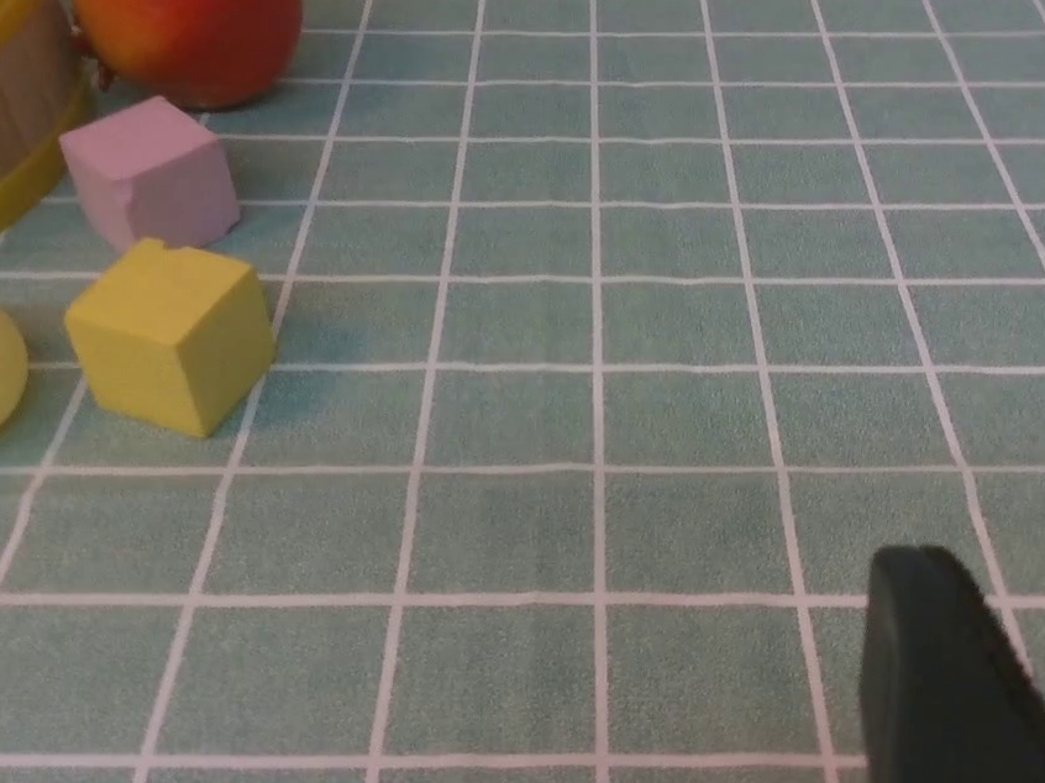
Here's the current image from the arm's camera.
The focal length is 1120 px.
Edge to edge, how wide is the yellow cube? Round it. Around 0.05 meters.
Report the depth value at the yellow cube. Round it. Around 0.29 meters.
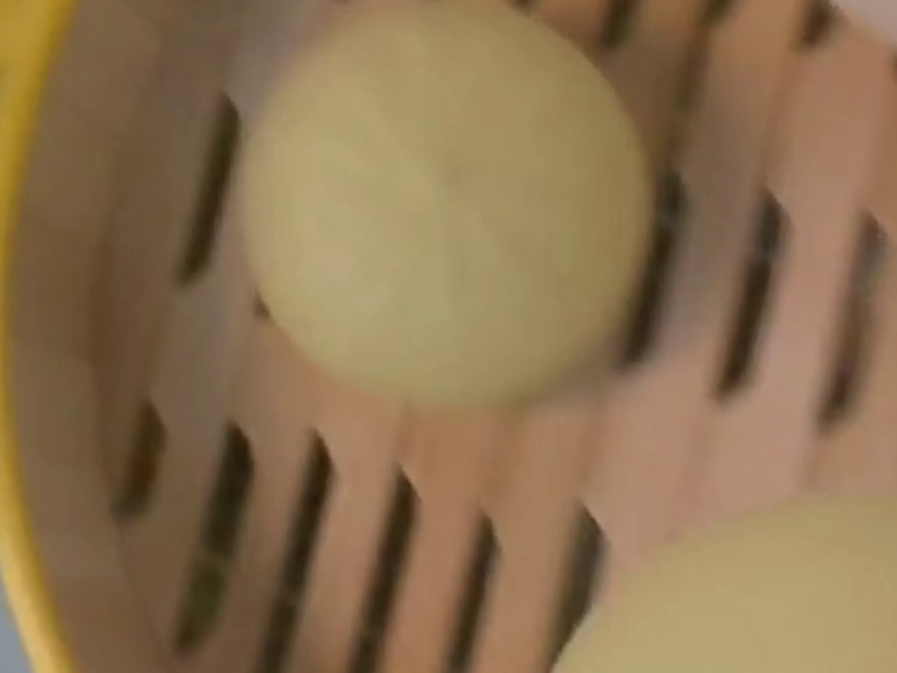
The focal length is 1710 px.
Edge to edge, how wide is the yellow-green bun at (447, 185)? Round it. Around 0.05 meters.
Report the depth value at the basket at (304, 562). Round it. Around 0.26 meters.
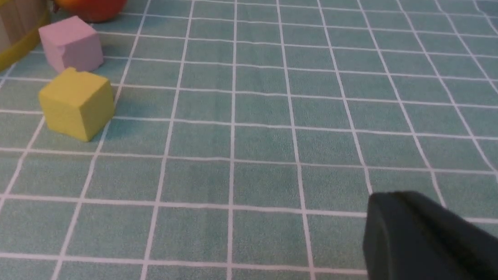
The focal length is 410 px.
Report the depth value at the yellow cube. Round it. Around 0.29 meters.
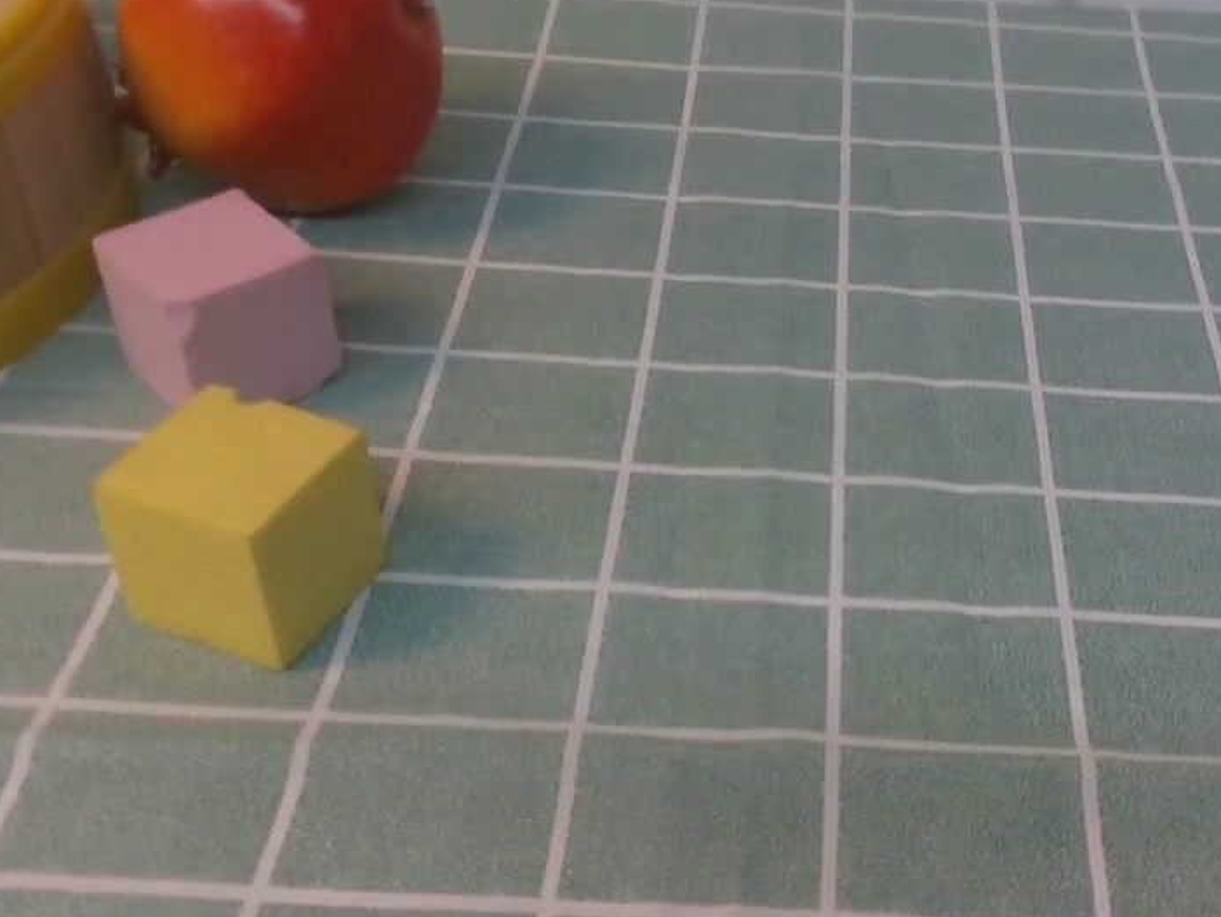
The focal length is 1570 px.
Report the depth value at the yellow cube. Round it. Around 0.29 meters.
